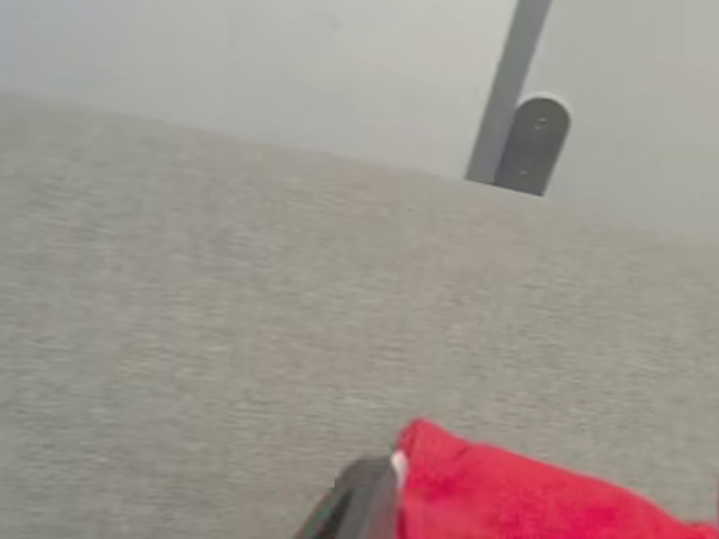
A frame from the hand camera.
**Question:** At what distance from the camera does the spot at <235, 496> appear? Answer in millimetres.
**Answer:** 252 mm.

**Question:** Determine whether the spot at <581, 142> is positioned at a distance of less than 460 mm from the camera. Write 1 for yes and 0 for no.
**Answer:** 0

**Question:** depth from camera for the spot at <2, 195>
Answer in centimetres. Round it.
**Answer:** 32 cm.

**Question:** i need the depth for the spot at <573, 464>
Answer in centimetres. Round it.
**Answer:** 28 cm.

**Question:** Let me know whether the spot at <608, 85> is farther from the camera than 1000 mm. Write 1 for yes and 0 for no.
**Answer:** 0

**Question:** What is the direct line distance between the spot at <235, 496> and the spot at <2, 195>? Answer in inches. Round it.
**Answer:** 6 in.

